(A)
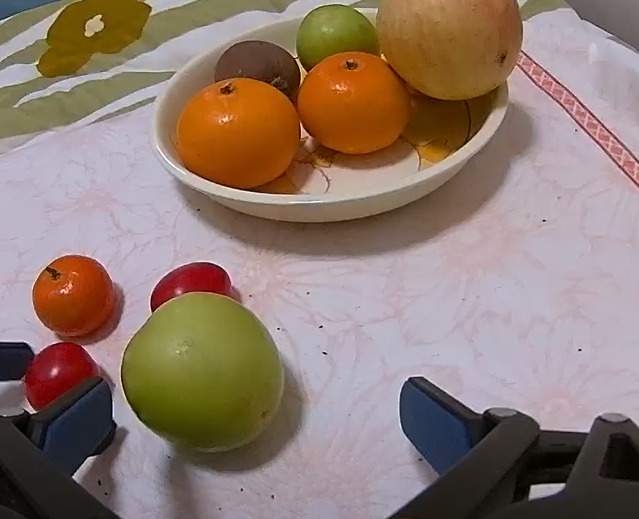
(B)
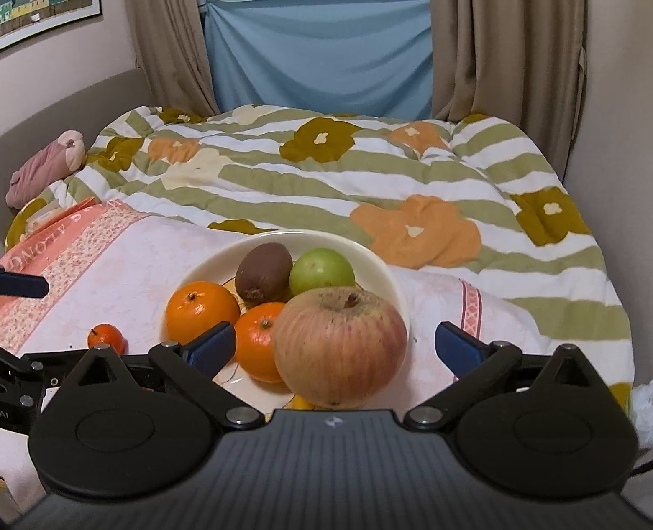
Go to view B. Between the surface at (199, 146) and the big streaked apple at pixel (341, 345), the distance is 1090 mm.
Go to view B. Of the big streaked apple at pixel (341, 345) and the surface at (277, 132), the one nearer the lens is the big streaked apple at pixel (341, 345).
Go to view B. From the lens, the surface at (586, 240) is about 473 mm away.
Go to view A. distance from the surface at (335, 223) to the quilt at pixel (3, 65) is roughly 972 mm
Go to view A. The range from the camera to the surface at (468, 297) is 208 mm.
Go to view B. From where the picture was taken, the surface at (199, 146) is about 1000 mm away.
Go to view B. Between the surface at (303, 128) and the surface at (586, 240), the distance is 887 mm.
